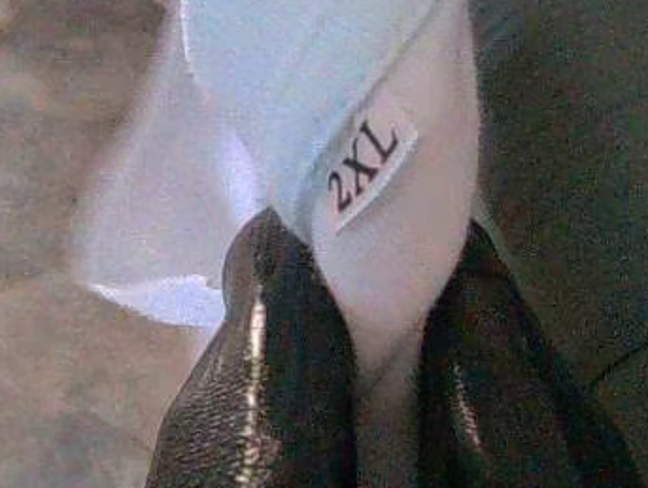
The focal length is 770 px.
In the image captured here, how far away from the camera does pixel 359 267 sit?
65 mm

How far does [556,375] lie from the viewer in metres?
0.063

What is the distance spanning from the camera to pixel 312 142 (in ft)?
0.223

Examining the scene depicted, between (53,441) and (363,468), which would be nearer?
(363,468)

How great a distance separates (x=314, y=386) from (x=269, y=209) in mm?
22

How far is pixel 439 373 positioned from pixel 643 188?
0.456 m

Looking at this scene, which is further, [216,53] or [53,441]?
[53,441]

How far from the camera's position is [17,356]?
0.766 m

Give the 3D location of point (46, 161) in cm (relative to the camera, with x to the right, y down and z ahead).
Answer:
(-33.1, -9.8, 88.5)

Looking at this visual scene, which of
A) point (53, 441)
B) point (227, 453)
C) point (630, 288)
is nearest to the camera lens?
point (227, 453)

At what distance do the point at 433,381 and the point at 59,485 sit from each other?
72.4 centimetres

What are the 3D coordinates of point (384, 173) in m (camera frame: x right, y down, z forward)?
(0.005, -0.006, 0.063)

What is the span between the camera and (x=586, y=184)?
50.3cm

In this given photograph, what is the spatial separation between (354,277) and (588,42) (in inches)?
20.14

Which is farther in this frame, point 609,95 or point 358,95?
point 609,95

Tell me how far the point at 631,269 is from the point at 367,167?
0.448 m

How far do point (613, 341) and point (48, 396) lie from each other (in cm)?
53.3

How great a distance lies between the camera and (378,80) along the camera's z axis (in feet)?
0.209

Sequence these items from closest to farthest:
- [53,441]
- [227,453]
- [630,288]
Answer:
1. [227,453]
2. [630,288]
3. [53,441]

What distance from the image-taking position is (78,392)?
2.488 feet

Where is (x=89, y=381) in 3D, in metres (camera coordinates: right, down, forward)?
(-0.237, 0.137, 0.767)

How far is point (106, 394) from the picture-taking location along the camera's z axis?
763 mm

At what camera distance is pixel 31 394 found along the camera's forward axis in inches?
29.51
